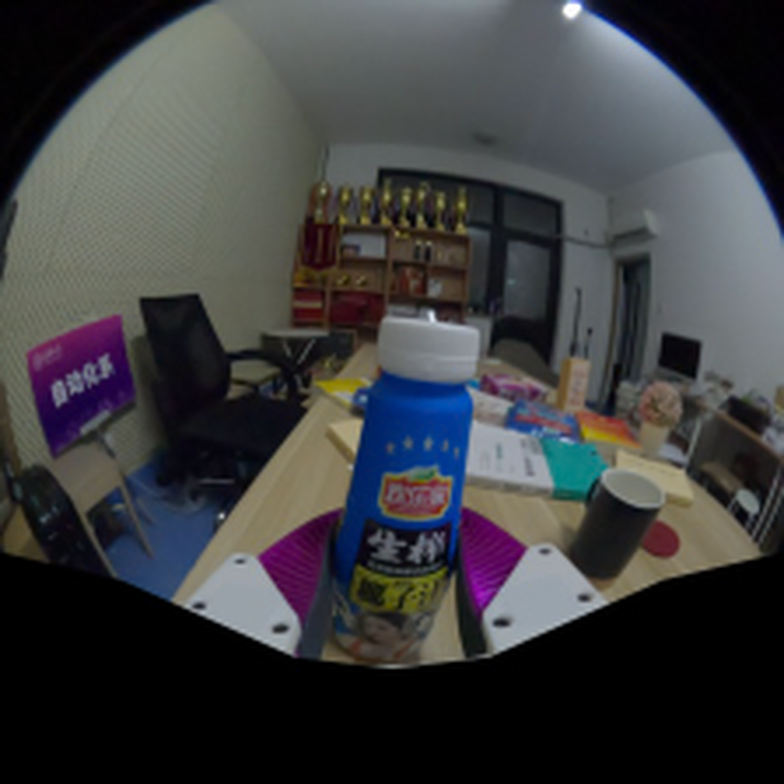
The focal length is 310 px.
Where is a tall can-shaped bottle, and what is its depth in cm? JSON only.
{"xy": [397, 544], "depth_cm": 9.7}
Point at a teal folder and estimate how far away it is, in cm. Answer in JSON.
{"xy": [575, 470], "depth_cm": 41.3}
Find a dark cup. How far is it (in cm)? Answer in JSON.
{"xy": [621, 509], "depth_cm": 18.7}
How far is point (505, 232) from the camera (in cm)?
313.0
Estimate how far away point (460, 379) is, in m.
0.100
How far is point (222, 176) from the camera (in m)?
1.306
